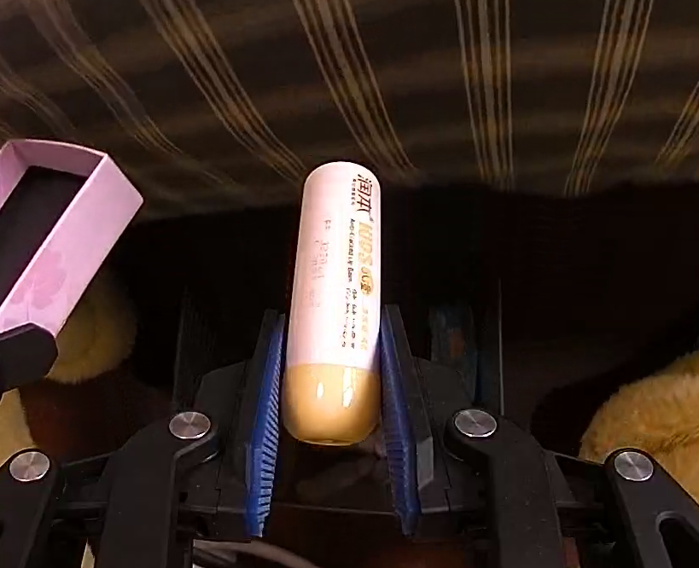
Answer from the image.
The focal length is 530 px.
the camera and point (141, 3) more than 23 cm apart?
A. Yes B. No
B
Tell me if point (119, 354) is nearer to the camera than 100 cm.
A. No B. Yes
B
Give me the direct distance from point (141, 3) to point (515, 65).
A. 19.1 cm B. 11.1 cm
B
